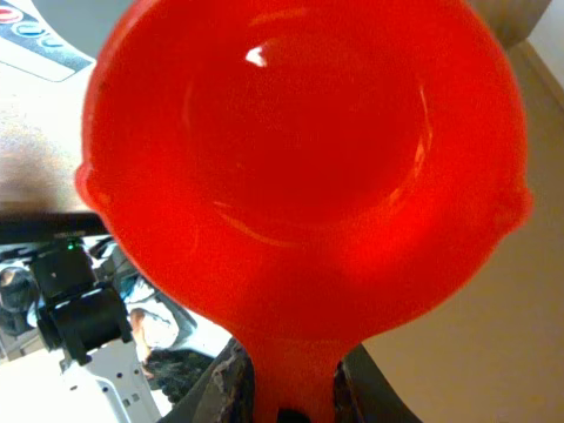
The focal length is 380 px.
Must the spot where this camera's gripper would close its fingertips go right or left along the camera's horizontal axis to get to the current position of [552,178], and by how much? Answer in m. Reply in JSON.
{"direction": "right", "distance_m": 0.547}

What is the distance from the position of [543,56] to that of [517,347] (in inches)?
22.87

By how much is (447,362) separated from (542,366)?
0.183 metres

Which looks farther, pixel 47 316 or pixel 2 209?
pixel 47 316

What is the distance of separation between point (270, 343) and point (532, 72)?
92.5 centimetres

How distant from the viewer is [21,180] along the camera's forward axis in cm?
36.5

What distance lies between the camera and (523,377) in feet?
2.368

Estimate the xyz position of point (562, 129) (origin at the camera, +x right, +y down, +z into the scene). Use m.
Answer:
(0.577, -0.168, 0.748)

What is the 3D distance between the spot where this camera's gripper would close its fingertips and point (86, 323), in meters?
0.419

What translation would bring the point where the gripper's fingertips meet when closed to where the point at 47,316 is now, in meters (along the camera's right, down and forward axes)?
(-0.268, 0.085, 0.346)

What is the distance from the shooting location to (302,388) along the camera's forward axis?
0.076 metres

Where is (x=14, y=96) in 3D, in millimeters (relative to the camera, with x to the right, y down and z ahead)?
(-182, -78, 268)

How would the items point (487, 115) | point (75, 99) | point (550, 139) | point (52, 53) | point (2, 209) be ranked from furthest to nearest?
point (550, 139) → point (2, 209) → point (75, 99) → point (52, 53) → point (487, 115)

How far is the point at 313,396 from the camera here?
0.249 feet

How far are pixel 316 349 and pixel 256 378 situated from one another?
0.014 meters

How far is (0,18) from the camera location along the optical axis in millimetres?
193

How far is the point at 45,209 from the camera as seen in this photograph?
44.2cm

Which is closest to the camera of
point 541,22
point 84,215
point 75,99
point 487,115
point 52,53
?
point 487,115

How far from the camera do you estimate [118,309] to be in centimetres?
46.1

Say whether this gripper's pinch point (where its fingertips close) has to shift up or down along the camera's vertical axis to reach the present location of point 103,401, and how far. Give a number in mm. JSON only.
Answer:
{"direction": "down", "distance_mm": 170}

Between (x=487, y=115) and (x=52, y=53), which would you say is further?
(x=52, y=53)

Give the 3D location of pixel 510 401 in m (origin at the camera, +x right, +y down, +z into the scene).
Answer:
(0.453, 0.377, 0.724)

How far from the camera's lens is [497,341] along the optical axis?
73.3 cm

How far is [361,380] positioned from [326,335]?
0.55 inches

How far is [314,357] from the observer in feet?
0.251

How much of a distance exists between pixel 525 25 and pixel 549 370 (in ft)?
2.175

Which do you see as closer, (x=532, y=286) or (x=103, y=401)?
(x=103, y=401)
